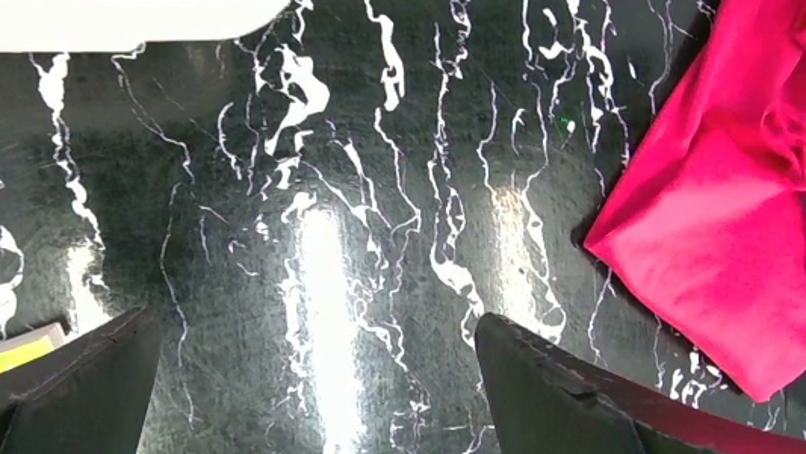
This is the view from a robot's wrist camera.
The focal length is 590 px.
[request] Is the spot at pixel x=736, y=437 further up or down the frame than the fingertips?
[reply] In the frame, the spot at pixel x=736, y=437 appears further down.
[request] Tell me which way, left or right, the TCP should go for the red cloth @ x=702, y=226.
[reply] right
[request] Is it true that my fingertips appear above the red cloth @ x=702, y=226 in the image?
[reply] No.
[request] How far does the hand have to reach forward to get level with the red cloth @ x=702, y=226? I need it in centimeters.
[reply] 17.7 cm from the fingertips.
